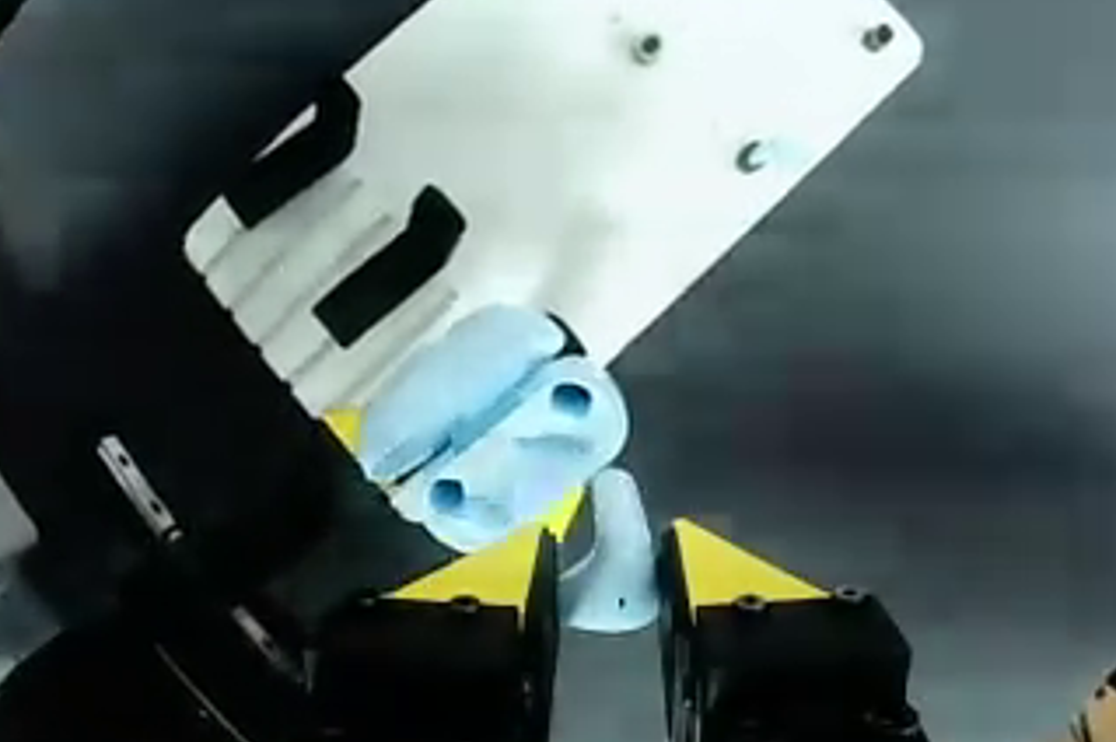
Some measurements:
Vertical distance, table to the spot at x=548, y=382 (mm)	146
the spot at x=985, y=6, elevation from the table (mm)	0
